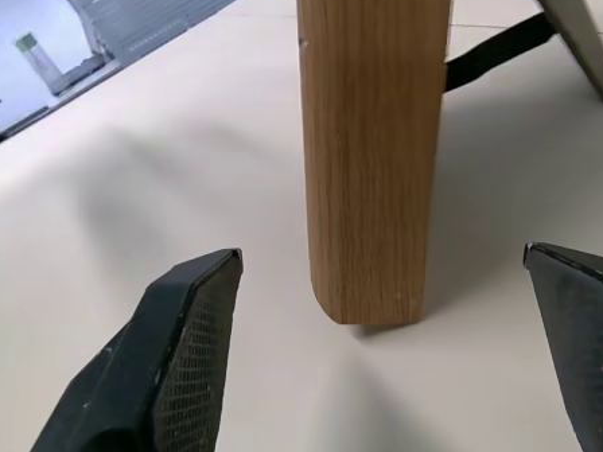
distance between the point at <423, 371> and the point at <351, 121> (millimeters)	70
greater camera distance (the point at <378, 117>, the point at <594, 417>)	point at <378, 117>
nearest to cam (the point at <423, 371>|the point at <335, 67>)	point at <335, 67>
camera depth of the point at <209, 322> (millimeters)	81
